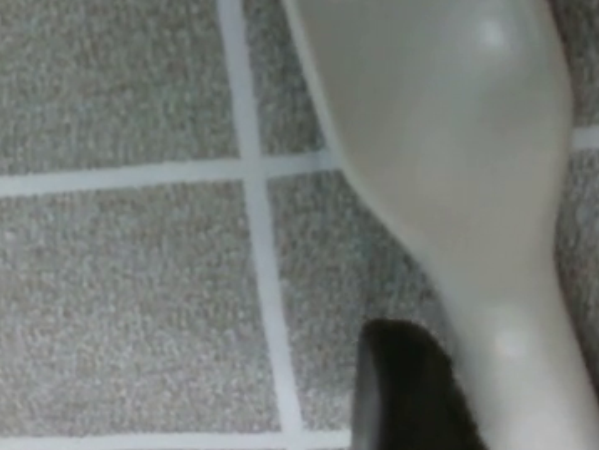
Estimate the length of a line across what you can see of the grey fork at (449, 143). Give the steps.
Actual size ≈ 2.4 cm
Edge pixels: (347, 177), (570, 105)
Apparent size = √((570 - 347)² + (177 - 105)²) = 234 px
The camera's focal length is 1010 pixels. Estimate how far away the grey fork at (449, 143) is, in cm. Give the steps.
Distance from the camera = focal length × actual size / apparent size = 1010 × 2.4 / 234 = 10.4 cm
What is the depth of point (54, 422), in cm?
14.6
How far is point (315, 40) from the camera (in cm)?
11.2
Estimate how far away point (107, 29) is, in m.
0.124
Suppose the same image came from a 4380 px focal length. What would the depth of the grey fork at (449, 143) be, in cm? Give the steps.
Distance from the camera = focal length × actual size / apparent size = 4380 × 2.4 / 234 = 44.9 cm
